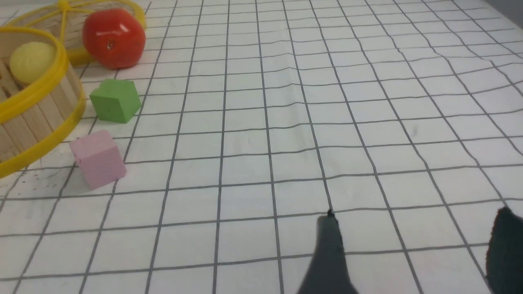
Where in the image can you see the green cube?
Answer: 115,100
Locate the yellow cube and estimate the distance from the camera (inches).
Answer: Not visible
